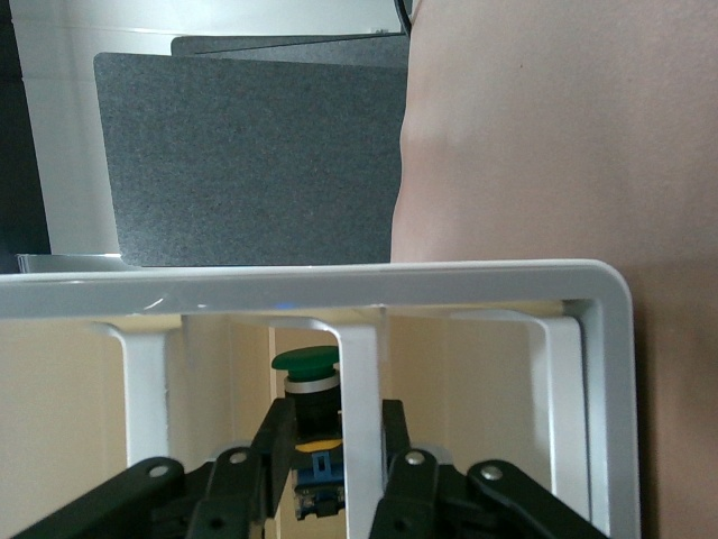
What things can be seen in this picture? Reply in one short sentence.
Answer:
A white divided bin, a push button with a green top, black gripper fingers, dark grey panels and a pinkish-tan surface are in view.
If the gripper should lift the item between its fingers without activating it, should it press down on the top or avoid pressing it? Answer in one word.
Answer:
Avoid
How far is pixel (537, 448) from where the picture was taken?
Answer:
15 cm.
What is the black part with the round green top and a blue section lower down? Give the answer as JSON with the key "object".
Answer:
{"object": "push button switch"}
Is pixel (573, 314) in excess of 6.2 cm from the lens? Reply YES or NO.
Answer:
YES.
